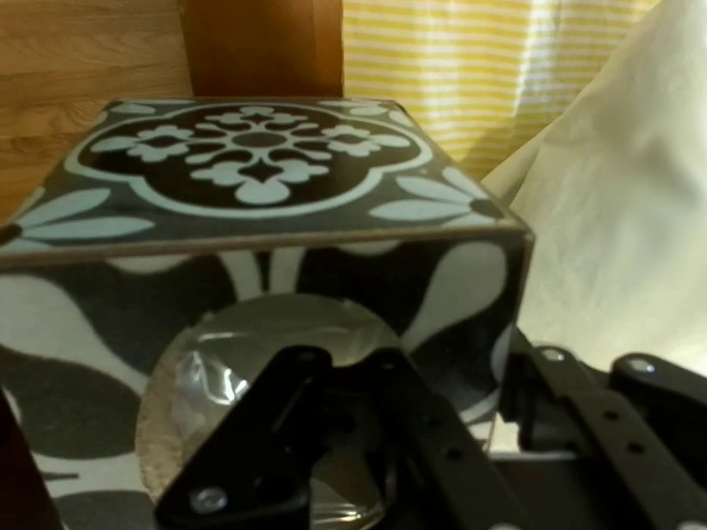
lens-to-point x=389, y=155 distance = 16.2 centimeters
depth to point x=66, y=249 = 10.7 centimeters
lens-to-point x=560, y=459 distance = 9.4 centimeters
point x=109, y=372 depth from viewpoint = 12.2 centimeters
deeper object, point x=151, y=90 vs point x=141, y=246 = point x=151, y=90
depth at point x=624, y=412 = 9.7 centimeters
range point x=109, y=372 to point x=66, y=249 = 3.1 centimeters
